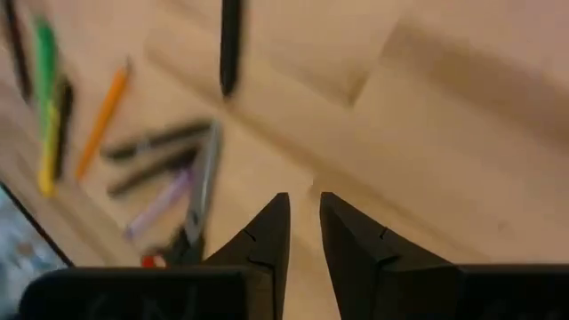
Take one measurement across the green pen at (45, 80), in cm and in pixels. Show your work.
Physical size: about 12.1 cm
Edge pixels: (45, 19), (45, 135)
Size in pixels = 135 - 19 = 116 px
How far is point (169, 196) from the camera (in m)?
0.238
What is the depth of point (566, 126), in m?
0.110
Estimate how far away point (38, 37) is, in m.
0.267
